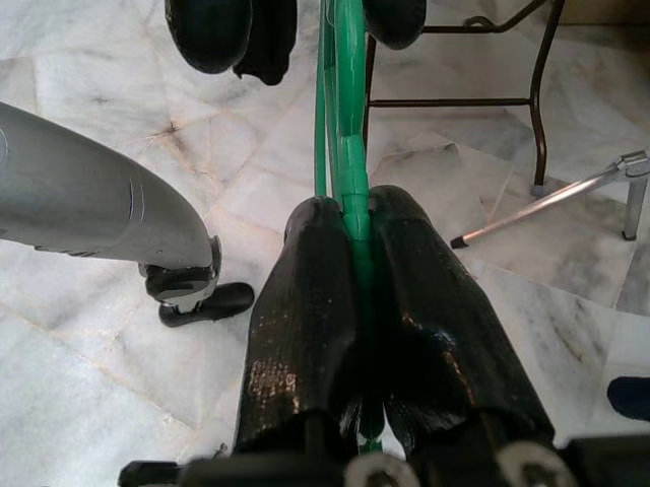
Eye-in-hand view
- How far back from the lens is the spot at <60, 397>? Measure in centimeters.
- Its depth is about 73.4 cm.
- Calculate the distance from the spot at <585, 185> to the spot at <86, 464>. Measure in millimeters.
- My estimate is 1004 mm.
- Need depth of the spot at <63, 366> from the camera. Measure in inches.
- Somewhere near 29.7 in.
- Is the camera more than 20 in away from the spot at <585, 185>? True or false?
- True.
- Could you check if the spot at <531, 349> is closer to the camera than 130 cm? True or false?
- True.
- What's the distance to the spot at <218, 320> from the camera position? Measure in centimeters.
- It's roughly 80.4 cm from the lens.
